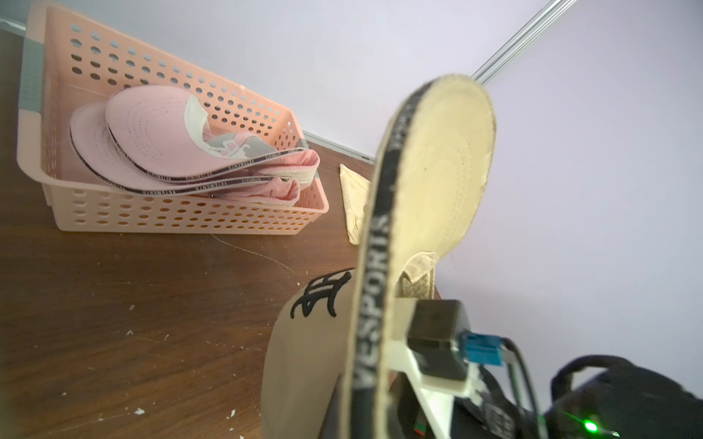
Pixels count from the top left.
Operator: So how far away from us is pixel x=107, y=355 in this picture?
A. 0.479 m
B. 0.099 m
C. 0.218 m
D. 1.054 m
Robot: C
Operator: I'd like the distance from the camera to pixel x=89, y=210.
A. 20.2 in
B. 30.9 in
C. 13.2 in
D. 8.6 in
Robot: D
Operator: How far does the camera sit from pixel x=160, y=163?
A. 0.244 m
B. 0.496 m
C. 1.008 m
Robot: A
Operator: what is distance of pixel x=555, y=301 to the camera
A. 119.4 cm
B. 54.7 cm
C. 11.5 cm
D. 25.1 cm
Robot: B
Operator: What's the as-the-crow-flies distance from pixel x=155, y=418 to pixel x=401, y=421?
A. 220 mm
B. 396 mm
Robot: A
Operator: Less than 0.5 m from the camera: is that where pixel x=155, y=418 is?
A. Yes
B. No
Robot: A
